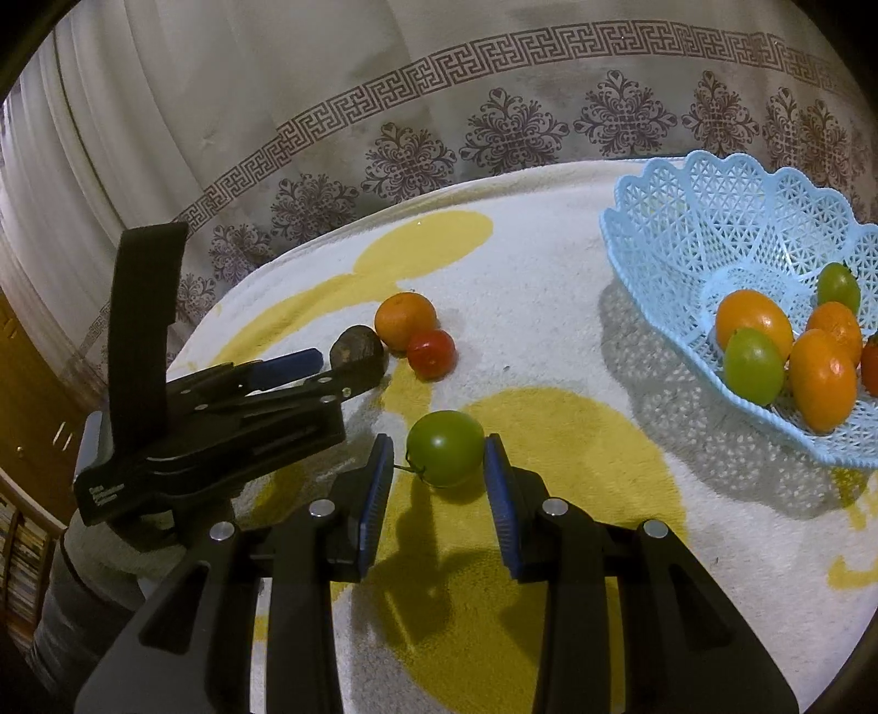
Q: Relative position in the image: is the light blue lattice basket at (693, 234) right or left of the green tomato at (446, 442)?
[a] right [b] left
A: [a]
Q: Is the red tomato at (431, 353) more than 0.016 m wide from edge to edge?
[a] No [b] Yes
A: [b]
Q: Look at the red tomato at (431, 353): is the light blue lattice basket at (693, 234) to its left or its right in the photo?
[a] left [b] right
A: [b]
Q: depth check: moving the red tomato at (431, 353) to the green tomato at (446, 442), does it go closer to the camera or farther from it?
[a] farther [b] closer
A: [b]
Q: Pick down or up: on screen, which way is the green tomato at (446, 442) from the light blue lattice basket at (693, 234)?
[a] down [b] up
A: [a]
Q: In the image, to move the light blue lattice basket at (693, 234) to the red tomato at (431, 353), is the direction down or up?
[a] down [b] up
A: [a]
